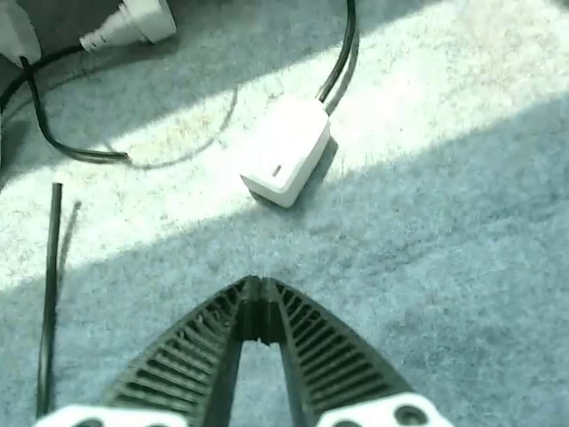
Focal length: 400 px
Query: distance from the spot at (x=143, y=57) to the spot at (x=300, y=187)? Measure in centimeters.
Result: 15.7 cm
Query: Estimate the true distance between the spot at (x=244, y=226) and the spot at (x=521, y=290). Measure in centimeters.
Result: 13.1 cm
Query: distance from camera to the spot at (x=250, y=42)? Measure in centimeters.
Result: 25.7 cm
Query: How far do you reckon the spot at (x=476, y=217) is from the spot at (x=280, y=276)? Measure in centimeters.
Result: 9.5 cm
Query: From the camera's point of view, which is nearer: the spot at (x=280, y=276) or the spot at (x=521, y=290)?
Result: The spot at (x=521, y=290)
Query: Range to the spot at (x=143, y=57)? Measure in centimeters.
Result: 27.4 cm
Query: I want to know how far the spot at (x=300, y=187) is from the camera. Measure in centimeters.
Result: 20.4 cm
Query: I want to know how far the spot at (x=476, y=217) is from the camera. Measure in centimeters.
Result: 18.5 cm
